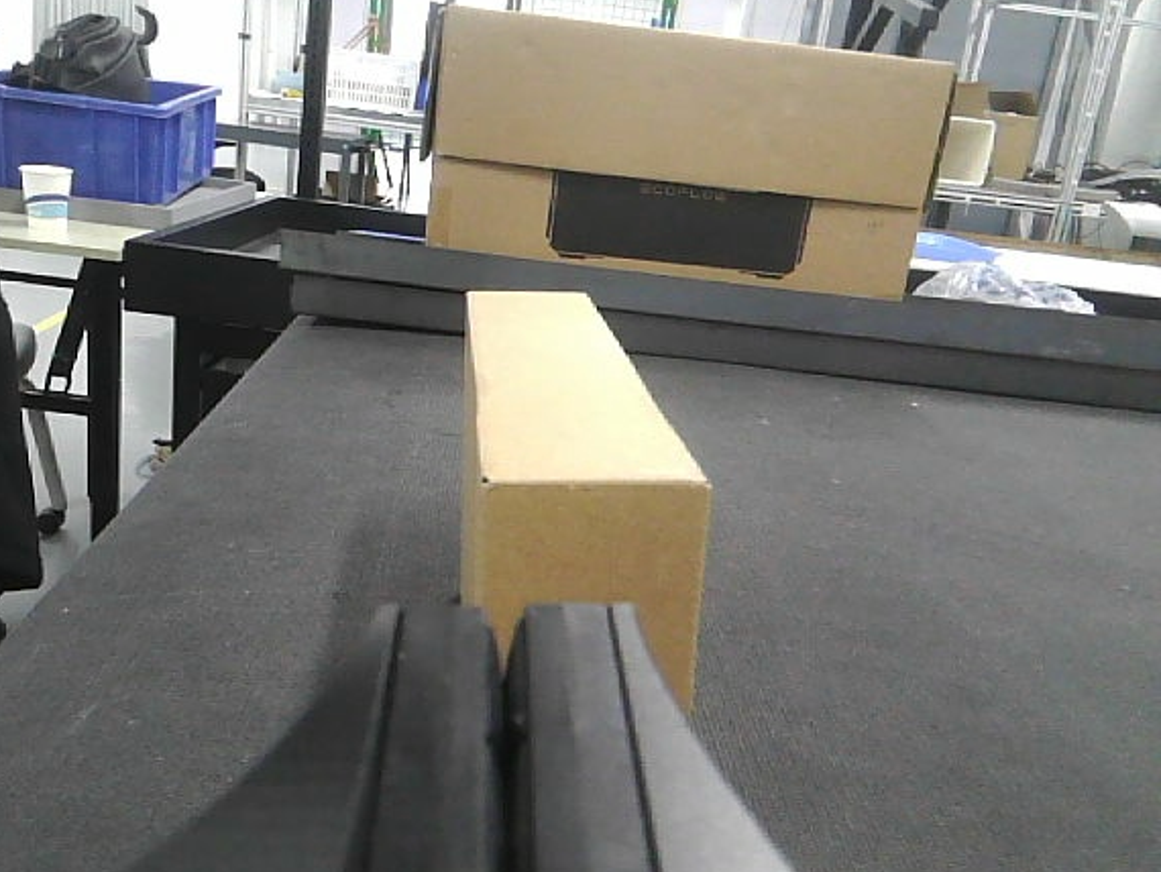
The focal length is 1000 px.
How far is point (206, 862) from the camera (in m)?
0.07
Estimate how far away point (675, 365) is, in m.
0.94
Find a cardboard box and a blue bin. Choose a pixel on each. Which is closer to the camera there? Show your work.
Cardboard box: at (597, 143), depth ~ 92.6 cm
Blue bin: at (139, 153), depth ~ 155.6 cm
Comparison: 92.6 < 155.6
Closer: cardboard box
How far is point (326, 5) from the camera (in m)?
1.96
